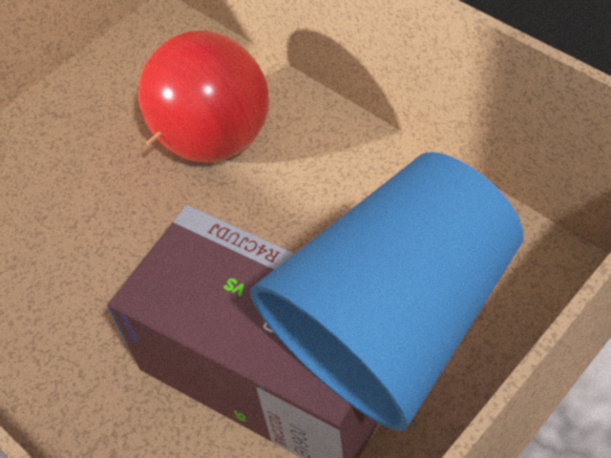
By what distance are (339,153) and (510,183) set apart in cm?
10.6

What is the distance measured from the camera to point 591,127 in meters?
0.440

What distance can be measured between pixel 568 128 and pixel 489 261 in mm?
138

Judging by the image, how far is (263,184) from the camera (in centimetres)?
54.4

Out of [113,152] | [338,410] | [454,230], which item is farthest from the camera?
[113,152]

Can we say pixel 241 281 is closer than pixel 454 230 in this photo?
No

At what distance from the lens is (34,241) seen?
53.3 cm

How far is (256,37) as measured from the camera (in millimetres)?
607

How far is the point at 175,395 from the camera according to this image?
1.538 ft

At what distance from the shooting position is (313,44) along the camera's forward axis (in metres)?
0.563

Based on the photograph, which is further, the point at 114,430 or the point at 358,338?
the point at 114,430

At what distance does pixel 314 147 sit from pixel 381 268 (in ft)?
0.792

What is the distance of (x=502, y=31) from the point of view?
1.440 ft

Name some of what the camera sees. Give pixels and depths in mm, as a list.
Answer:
- box [227,341]: 404 mm

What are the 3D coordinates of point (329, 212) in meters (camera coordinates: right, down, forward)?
(0.014, -0.010, 0.529)

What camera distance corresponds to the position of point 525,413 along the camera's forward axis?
0.380 meters

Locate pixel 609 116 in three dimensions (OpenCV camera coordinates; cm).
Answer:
(14.5, -5.3, 42.7)

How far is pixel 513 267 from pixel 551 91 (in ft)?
0.346
